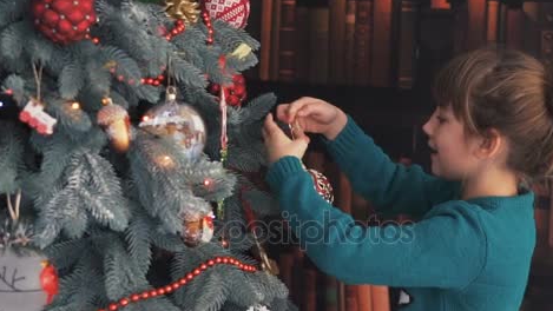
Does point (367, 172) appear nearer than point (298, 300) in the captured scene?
Yes

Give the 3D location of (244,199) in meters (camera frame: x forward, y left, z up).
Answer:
(1.51, 0.06, -0.08)

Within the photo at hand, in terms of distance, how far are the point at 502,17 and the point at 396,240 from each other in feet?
3.46

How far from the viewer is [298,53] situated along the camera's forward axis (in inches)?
95.9

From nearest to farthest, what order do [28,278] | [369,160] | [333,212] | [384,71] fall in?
[28,278], [333,212], [369,160], [384,71]

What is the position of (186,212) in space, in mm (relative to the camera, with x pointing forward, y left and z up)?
(1265, 132, -84)

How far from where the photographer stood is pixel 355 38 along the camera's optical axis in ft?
7.80

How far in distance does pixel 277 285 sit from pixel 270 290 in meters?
0.02

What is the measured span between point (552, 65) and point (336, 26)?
0.98m

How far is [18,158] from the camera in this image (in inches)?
48.9

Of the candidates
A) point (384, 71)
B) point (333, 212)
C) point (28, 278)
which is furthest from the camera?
point (384, 71)

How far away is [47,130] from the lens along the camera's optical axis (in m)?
1.17

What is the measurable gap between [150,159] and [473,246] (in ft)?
1.73

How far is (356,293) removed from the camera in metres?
2.42

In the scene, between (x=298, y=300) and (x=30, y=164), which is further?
(x=298, y=300)

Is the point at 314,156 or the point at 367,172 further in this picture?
the point at 314,156

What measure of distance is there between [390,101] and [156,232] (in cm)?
117

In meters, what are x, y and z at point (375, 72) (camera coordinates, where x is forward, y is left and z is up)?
(2.36, -0.27, 0.23)

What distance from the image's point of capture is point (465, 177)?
148cm

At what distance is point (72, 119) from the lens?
3.87ft

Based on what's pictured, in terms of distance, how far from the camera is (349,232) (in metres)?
1.38

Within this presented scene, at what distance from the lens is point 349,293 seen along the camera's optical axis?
2427mm

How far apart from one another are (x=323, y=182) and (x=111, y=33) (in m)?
0.48
